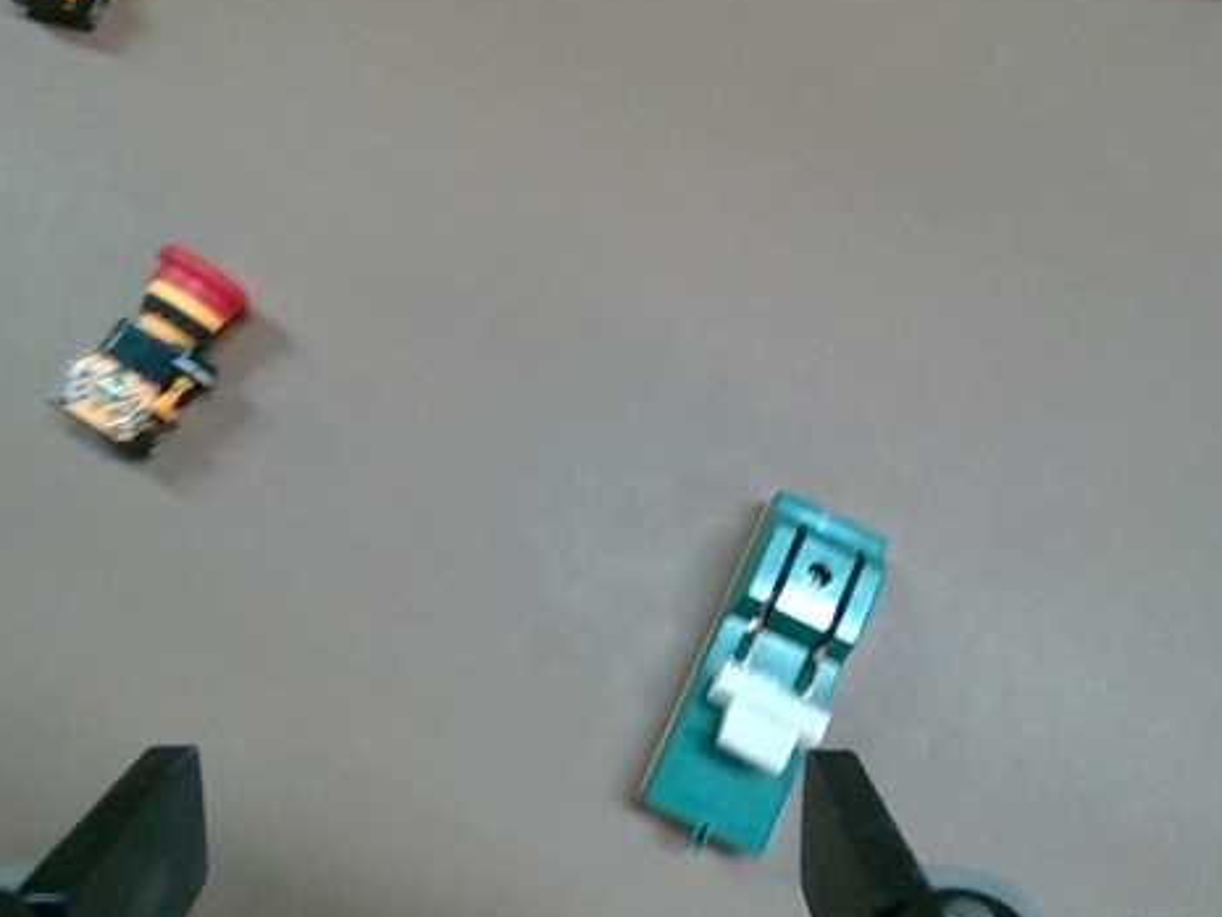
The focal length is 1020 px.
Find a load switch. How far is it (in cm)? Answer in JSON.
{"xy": [771, 668], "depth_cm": 34.2}
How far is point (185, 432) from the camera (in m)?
0.396
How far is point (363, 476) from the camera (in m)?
0.392
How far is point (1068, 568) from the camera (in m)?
0.386
